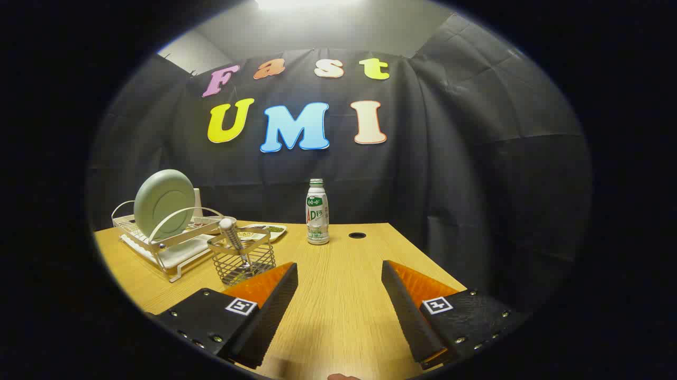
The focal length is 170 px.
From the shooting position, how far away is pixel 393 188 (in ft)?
2.630

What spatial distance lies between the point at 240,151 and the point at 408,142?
860 millimetres

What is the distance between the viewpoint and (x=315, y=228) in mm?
439

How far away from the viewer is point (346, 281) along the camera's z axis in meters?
0.231

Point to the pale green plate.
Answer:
(163, 204)

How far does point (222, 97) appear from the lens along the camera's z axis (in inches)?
30.03

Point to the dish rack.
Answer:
(158, 242)

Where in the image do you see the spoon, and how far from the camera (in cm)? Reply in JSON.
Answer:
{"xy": [232, 237], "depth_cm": 15.3}

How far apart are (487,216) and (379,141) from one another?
0.626 m

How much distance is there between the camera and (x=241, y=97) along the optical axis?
2.538 ft

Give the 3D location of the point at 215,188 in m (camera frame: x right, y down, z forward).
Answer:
(-0.662, -0.017, 0.762)

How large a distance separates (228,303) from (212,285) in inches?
8.10

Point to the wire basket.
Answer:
(244, 261)

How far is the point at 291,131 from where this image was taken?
0.791m

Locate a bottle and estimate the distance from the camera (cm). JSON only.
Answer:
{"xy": [317, 212], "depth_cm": 44.0}

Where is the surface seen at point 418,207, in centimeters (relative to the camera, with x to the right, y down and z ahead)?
(38.3, 9.6, 76.7)

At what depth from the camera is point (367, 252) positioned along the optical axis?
358mm

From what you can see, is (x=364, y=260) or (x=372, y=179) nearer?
(x=364, y=260)

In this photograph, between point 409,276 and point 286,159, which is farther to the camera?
point 286,159

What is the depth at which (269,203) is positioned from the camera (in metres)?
0.783

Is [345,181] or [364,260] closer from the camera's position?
[364,260]

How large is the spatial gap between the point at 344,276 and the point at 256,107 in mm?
989
